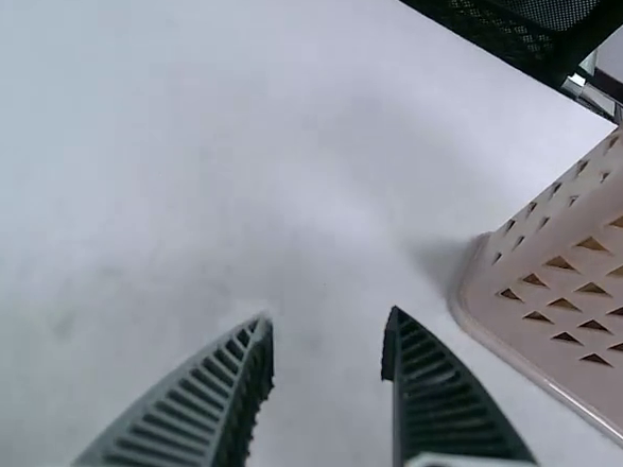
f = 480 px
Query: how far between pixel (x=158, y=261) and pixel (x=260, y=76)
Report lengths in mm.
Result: 137 millimetres
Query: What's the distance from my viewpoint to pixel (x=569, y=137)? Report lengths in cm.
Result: 36.4 centimetres
